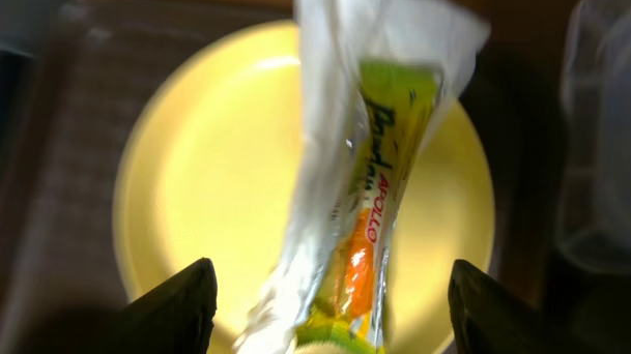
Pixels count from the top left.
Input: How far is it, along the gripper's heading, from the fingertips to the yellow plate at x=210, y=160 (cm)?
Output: 10.3
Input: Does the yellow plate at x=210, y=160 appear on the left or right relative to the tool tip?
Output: left
